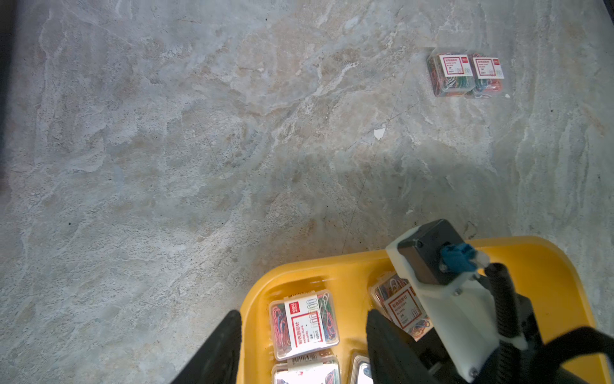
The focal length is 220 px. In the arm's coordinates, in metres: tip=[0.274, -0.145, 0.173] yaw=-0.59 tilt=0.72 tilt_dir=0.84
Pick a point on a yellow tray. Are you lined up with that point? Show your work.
Yellow tray: pixel (542, 271)
Where the gripper would land if lowered straight down: (285, 277)
Error right in the image ≈ 0.288 m
Error up in the image ≈ 0.008 m
Image right, in the arm's axes = (cos(yaw), sin(yaw)) = (cos(-0.59), sin(-0.59)) = (0.831, -0.556)
Image up, in the arm's axes = (-sin(yaw), cos(yaw)) = (0.556, 0.831)
Move = error right × image right + error up × image up = 0.288 × (0.831, -0.556) + 0.008 × (0.556, 0.831) = (0.244, -0.153) m
New position = tip + move = (0.274, -0.145) + (0.244, -0.153) = (0.518, -0.298) m
Distance to move = √(0.244² + (-0.153)²) = 0.288 m
Lined up (within 0.02 m)? 0.288 ≥ 0.02, so no
